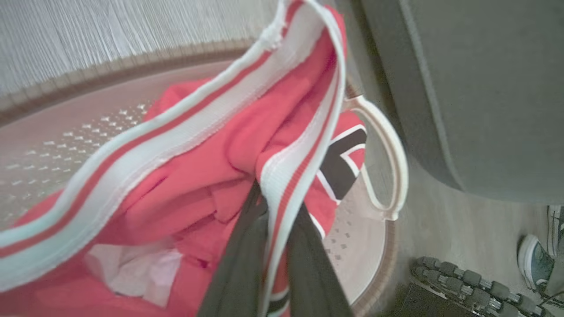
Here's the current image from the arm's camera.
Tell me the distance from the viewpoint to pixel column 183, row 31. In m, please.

0.290 meters

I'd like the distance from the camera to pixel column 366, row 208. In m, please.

0.220 meters

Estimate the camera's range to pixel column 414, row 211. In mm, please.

462 millimeters

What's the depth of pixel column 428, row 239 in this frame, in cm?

47.8 centimeters

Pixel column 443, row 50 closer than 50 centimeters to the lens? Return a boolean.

true

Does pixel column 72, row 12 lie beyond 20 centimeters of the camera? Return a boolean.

true

